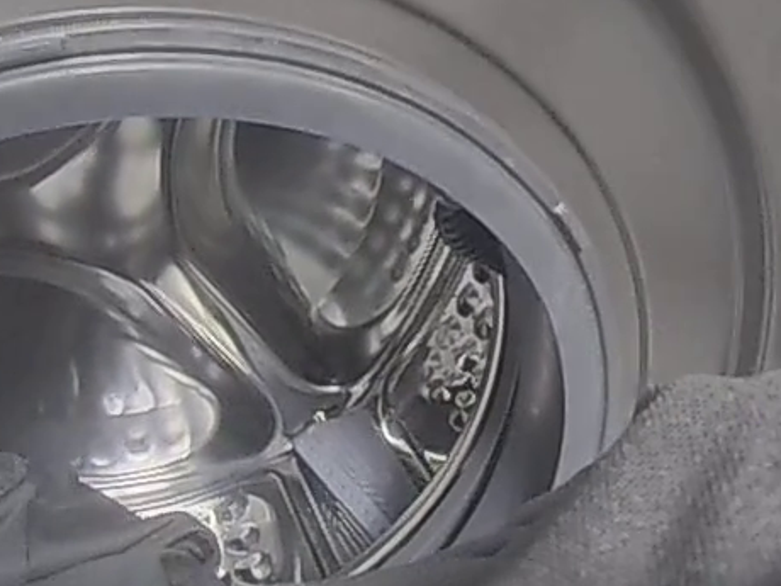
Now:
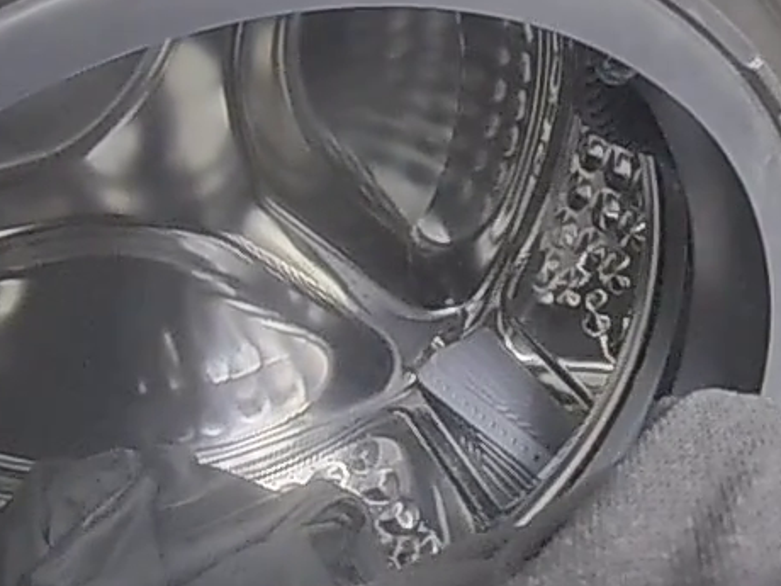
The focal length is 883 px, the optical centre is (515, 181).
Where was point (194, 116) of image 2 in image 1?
[131, 170]
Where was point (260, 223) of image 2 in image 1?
[175, 279]
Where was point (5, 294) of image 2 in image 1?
out of view
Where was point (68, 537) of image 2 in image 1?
out of view
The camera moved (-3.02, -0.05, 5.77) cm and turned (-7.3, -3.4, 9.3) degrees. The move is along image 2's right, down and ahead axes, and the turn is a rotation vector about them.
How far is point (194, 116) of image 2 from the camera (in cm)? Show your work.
In image 1: (131, 170)
Lens distortion: too large to triangulate
Depth ≈ 44.4 cm
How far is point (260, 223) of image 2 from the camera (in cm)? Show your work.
In image 1: (175, 279)
Lens distortion: too large to triangulate
Depth ≈ 49.3 cm
